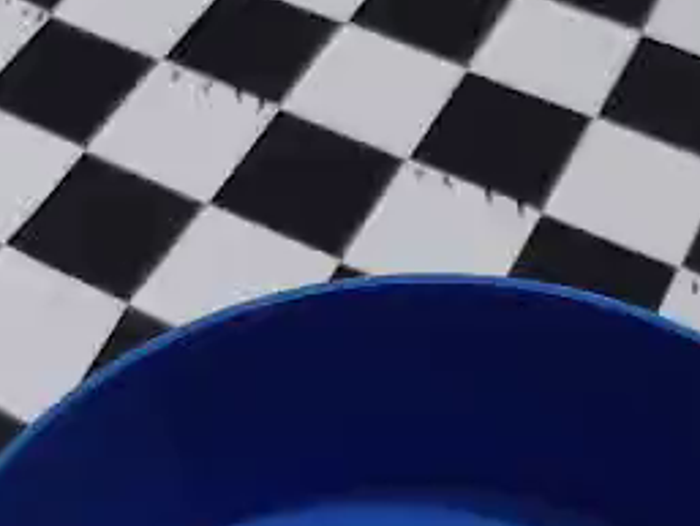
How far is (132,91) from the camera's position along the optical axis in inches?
8.22

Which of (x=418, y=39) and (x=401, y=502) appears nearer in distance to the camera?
(x=401, y=502)

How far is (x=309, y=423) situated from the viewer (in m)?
0.158

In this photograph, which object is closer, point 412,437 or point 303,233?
point 412,437

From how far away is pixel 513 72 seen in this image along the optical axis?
213 millimetres

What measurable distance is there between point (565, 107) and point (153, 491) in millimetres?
88

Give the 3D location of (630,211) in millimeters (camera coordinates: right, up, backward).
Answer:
(37, 7, -198)

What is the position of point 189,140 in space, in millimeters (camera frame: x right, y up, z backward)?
(-22, 17, -204)

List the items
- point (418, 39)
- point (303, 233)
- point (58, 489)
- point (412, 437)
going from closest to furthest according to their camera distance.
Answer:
point (58, 489)
point (412, 437)
point (303, 233)
point (418, 39)

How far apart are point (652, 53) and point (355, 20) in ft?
0.144

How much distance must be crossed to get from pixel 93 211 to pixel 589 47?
7.6 centimetres

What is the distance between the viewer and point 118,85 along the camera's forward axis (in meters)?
0.209

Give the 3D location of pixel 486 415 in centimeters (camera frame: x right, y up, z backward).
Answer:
(1.4, -1.6, -15.8)

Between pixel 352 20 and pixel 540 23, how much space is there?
0.091 feet

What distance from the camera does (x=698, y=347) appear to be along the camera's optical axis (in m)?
0.138

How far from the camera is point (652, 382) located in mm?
145

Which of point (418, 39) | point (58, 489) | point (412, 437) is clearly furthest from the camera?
point (418, 39)

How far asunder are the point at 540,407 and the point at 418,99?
6.7cm

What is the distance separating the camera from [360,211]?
0.646 feet

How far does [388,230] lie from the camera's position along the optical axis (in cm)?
19.5

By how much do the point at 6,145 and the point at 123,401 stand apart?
7.4cm

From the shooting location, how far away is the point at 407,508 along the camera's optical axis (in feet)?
0.558

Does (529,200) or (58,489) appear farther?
(529,200)
